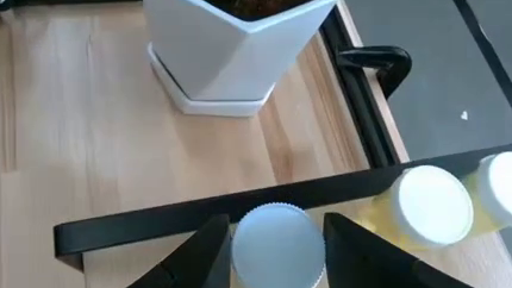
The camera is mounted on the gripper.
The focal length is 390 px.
The small cap @ (432, 206) is approximately 1.0 inches in width.
The distance from the camera to the white cap @ (279, 245) comes out to 3.9 inches.
